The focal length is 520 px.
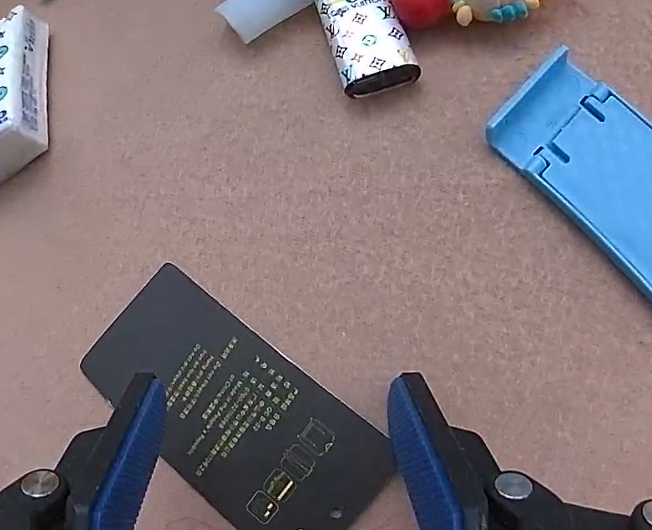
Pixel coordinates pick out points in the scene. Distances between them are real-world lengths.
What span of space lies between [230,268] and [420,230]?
2.19 inches

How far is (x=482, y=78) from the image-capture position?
0.447ft

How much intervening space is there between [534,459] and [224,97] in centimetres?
14.2

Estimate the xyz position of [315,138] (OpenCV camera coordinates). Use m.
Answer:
(-0.003, -0.037, 0.149)

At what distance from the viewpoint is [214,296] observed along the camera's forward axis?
0.488 ft

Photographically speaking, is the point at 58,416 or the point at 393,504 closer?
the point at 393,504

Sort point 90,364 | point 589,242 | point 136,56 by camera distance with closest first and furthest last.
point 589,242, point 90,364, point 136,56

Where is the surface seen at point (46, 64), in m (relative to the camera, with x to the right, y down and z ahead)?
(-0.123, -0.090, 0.193)

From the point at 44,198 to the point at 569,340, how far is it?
18.8cm

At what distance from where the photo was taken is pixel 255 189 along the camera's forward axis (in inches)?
5.97

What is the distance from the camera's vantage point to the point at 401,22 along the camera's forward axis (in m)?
0.14

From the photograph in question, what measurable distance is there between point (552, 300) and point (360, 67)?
0.08 m

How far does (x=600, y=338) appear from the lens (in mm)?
114

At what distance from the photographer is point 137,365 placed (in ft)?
0.50

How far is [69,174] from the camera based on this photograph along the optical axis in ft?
0.59

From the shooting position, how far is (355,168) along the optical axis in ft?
0.47

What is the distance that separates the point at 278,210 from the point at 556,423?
0.10 meters

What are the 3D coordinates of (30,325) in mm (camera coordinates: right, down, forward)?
(-111, 24, 171)

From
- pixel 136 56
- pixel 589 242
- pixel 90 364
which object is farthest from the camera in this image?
pixel 136 56

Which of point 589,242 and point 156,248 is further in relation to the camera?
point 156,248

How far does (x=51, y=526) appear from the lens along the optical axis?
0.07 metres

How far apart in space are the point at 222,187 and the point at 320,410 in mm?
73

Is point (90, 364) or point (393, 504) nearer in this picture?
point (393, 504)
